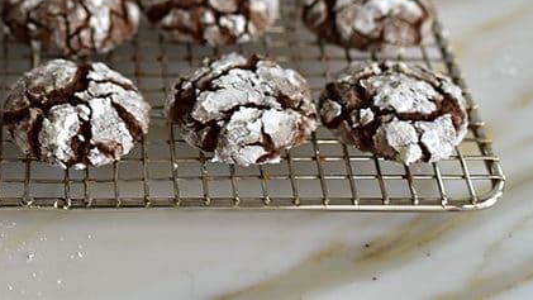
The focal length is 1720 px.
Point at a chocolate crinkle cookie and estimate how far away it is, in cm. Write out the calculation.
Position in the image: (395, 112)
Endpoints: (320, 98), (467, 124)
Span in pixels = sqrt((467 - 320)^2 + (124 - 98)^2) = 149 px
Real span ≈ 5.3 cm
Depth = focal length * real span / span in pixels = 1720 * 5.3 / 149 = 61.2 cm
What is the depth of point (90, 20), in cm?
65.0
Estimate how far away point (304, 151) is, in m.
0.615
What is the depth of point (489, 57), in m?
0.674
